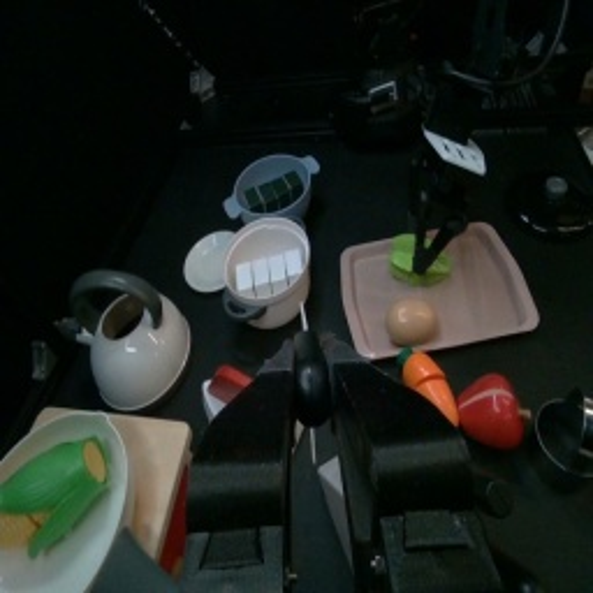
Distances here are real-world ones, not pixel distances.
The point at (249, 543) and the point at (397, 510) are 30 millimeters apart.
The z-distance from the camera to the point at (397, 510) is 72 millimeters.
The z-distance from the camera to the point at (383, 513) is 72 millimeters.
The point at (462, 469) is at a depth of 73 millimeters.
